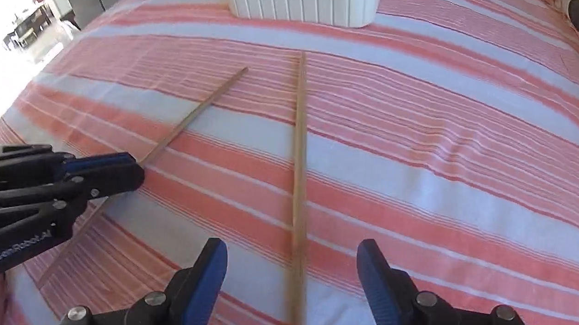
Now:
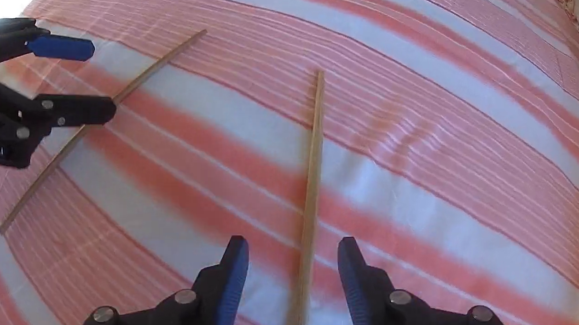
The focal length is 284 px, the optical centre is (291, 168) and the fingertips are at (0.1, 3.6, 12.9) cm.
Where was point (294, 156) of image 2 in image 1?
[358, 177]
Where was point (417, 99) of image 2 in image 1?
[454, 112]
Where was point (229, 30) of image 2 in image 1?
[267, 70]
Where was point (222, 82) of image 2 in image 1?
[271, 116]
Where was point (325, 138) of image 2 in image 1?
[383, 157]
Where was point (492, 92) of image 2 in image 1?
[513, 96]
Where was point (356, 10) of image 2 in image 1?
[381, 42]
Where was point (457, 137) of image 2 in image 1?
[495, 140]
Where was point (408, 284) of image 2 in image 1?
[485, 280]
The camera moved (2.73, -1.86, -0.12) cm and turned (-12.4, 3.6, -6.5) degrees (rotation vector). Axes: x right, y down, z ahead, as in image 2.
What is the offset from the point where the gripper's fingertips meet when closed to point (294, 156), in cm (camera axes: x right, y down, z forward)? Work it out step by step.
Match in image 1: (358, 177)
Lens distortion: small
Corrected for the turn = (358, 177) rotated by (12.4, -3.6, 6.5) degrees = (342, 122)
Shift in x = 342 - 294 = 48 px
Pixels from centre = 342 - 291 = 51 px
Depth = (focal length · move right - pixels from centre · move ahead) / shift = (284 · 2.73 - 51 · (-0.12)) / 48 = (775.32 - (-6.12)) / 48 = 781.44 / 48 = 16.3 cm
Right of the camera = (x - centre x) · depth / focal length = (294 - 291) · 16.3 / 284 = 0.2 cm
Down from the camera = (y - centre y) · depth / focal length = (156 - 168) · 16.3 / 284 = -0.7 cm
From the fingertips = (right, down, depth) - fingertips = (0.2, -0.7, 16.3) - (0.1, 3.6, 12.9) = (0.1, -4.3, 3.4) cm
If I closed now, would that point be between the fingertips? no
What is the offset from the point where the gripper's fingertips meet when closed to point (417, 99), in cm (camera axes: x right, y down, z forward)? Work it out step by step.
Match in image 1: (454, 112)
Lens distortion: too large to triangulate
Depth by eye ≈ 17.4 cm
Right of the camera ≈ 8.5 cm
Down from the camera ≈ -4.6 cm
From the fingertips = (right, down, depth) - fingertips = (8.5, -4.6, 17.4) - (0.1, 3.6, 12.9) = (8.4, -8.2, 4.5) cm
If I closed now, would that point be between the fingertips? no
